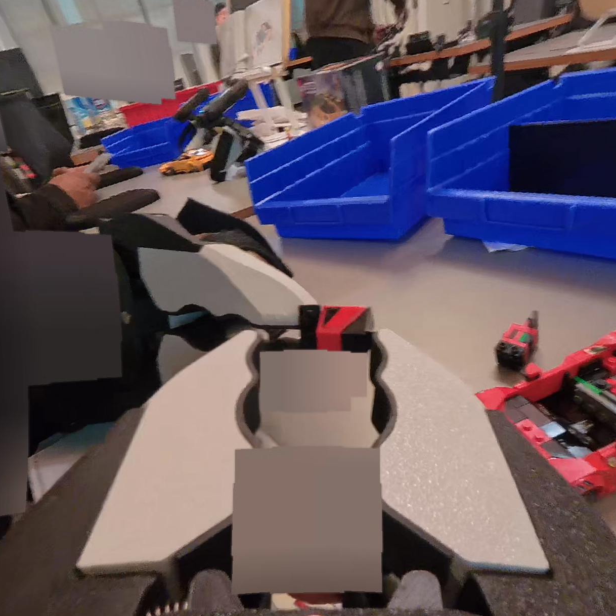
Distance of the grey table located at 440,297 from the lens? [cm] 35.9 centimetres or so.
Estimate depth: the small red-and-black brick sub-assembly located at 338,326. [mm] Estimated at 132 millimetres.
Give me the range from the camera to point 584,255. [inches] I'd say 14.3 inches.
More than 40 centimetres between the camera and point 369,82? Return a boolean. true
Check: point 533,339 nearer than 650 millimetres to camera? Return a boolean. true
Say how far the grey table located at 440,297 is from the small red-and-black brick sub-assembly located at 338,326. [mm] About 252 millimetres, straight-line.
